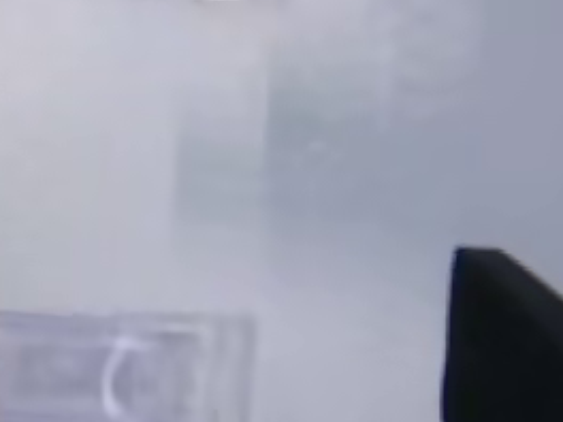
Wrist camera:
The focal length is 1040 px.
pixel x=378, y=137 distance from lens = 27 cm
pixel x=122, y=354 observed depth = 28 cm
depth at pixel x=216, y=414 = 29 cm
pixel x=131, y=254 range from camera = 28 cm
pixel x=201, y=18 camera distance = 26 cm
